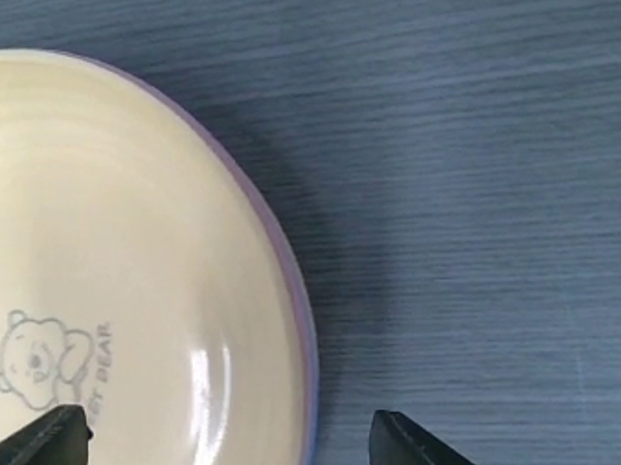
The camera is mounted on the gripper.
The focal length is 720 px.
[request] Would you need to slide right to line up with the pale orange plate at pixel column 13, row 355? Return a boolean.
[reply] false
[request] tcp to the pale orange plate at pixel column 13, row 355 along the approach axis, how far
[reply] 7.7 centimeters
